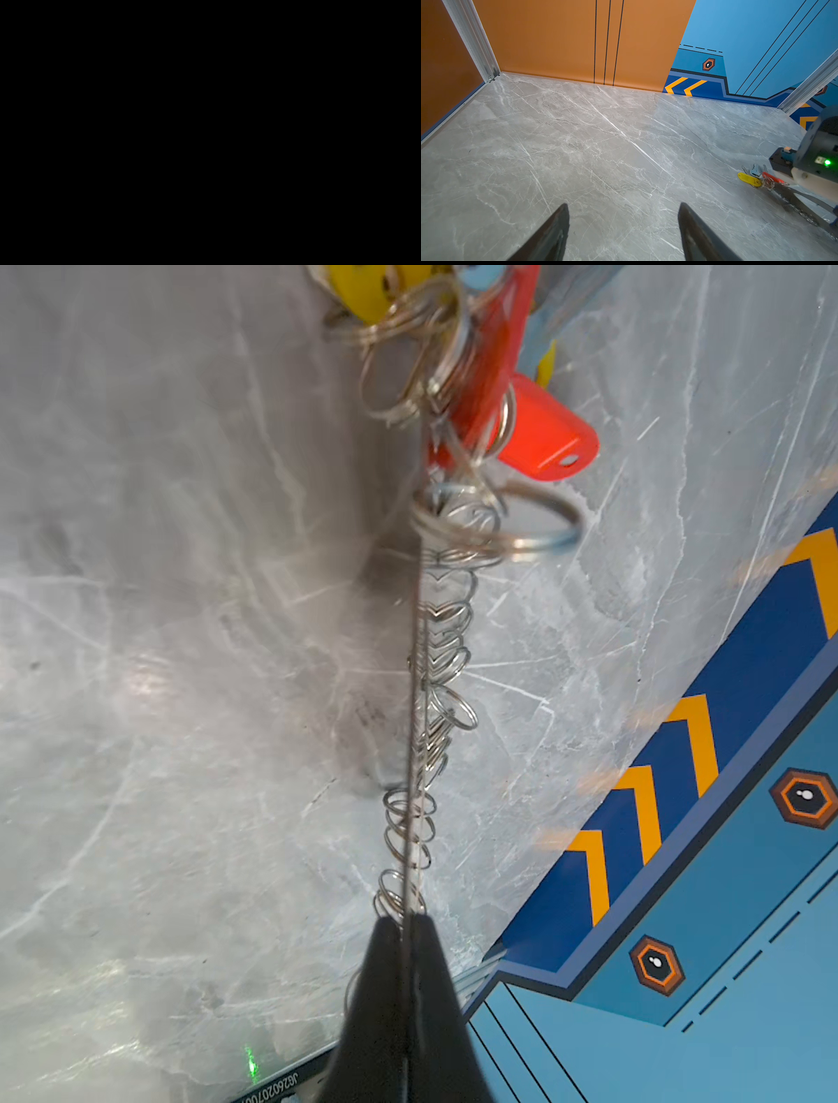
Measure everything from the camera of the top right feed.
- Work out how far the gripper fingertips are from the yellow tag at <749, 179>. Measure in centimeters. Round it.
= 40
